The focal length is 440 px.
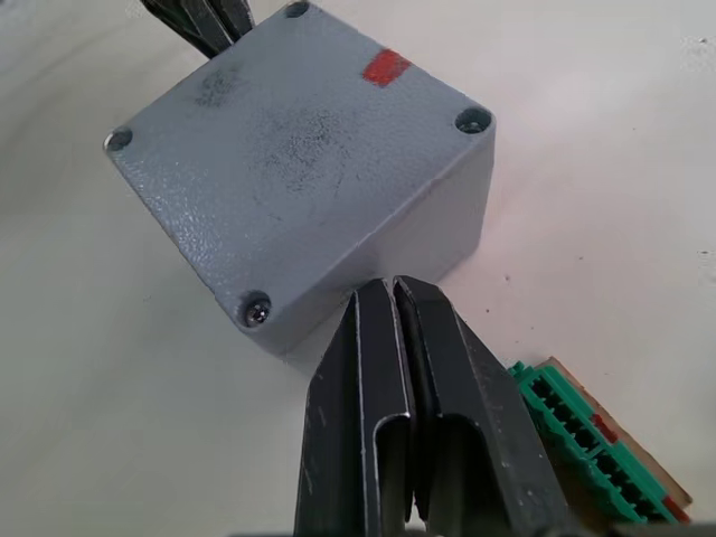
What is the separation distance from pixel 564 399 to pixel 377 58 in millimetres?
105

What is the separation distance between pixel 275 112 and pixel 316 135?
0.015 meters

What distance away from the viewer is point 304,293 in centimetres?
8.7

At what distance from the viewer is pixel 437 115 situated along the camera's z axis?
0.099 meters

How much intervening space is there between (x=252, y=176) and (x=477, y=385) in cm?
7.1

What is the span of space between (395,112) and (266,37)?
5.3cm

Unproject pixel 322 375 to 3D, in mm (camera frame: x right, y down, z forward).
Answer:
(-5, 17, 68)

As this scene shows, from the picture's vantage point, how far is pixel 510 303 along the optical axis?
147mm

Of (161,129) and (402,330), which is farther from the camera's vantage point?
(161,129)

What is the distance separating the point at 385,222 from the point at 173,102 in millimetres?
74

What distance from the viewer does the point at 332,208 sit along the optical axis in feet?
0.310

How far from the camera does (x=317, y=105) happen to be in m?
0.110

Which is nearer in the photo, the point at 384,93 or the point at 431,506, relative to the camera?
the point at 431,506

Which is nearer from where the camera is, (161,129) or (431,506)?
(431,506)

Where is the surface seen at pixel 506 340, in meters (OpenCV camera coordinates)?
(0.049, 0.025, 0.143)

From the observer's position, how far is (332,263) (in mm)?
89

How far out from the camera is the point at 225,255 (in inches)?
3.78

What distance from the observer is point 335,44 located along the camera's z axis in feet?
0.394

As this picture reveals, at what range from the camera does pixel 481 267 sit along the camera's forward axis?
15.4cm

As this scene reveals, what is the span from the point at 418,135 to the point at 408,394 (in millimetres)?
60

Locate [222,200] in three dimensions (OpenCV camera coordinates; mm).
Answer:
(-32, -15, 103)
